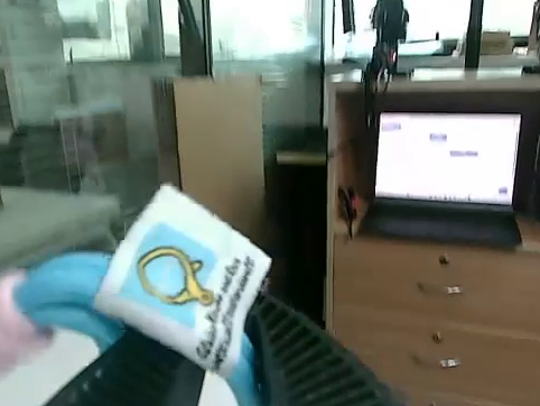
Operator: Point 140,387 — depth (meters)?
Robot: 0.094 meters, roughly.
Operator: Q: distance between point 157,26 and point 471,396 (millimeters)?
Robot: 1028 millimeters or so.
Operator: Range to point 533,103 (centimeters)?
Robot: Somewhere near 106.9 centimeters.
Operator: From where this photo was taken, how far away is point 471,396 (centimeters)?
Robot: Approximately 113.5 centimeters.
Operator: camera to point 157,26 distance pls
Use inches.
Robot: It's roughly 39.1 inches from the lens.
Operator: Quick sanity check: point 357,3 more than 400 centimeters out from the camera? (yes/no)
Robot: no
